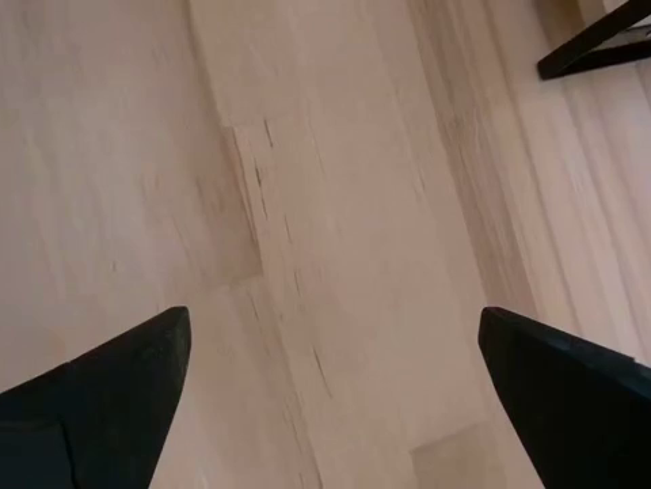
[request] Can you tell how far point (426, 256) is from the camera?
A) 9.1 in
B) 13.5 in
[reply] A
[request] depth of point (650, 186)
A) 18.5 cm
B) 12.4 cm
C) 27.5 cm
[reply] C
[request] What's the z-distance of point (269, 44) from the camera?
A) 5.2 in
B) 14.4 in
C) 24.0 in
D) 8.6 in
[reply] D
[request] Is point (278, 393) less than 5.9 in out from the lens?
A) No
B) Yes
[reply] A
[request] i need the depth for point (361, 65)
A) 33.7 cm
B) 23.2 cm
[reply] B
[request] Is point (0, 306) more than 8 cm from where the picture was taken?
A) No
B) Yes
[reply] B
